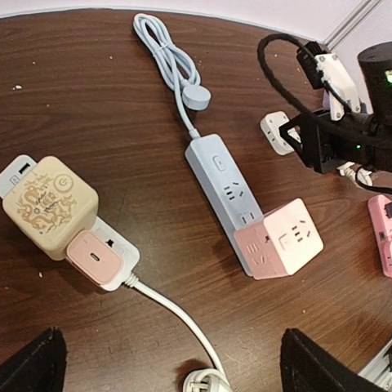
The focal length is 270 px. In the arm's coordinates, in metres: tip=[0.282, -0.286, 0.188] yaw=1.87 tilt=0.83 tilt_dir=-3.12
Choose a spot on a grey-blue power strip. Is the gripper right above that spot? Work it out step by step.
Grey-blue power strip: at (225, 181)
Going straight down, the gripper lands at: (119, 318)
Gap right in the image ≈ 0.106 m
Gap up in the image ≈ 0.150 m
Image right, in the arm's axes = (cos(yaw), sin(yaw)) = (cos(1.87), sin(1.87)) = (-0.295, 0.956)
Image up, in the arm's axes = (-sin(yaw), cos(yaw)) = (-0.956, -0.295)
Move = gap right · image right + gap up · image up = 0.106 · (-0.295, 0.956) + 0.150 · (-0.956, -0.295) = (-0.175, 0.057) m
New position = tip + move = (0.282, -0.286) + (-0.175, 0.057) = (0.107, -0.229) m
Distance to move = √((-0.175)² + 0.057²) = 0.184 m
Lined up (within 0.02 m)? 0.184 ≥ 0.02, so no
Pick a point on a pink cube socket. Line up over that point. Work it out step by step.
Pink cube socket: at (279, 238)
Going straight down, the gripper lands at: (119, 318)
Gap right in the image ≈ 0.130 m
Gap up in the image ≈ 0.071 m
Image right, in the arm's axes = (cos(yaw), sin(yaw)) = (cos(1.87), sin(1.87)) = (-0.295, 0.956)
Image up, in the arm's axes = (-sin(yaw), cos(yaw)) = (-0.956, -0.295)
Move = gap right · image right + gap up · image up = 0.130 · (-0.295, 0.956) + 0.071 · (-0.956, -0.295) = (-0.106, 0.103) m
New position = tip + move = (0.282, -0.286) + (-0.106, 0.103) = (0.176, -0.183) m
Distance to move = √((-0.106)² + 0.103²) = 0.148 m
Lined up to begin with (within 0.02 m)? 0.148 ≥ 0.02, so no
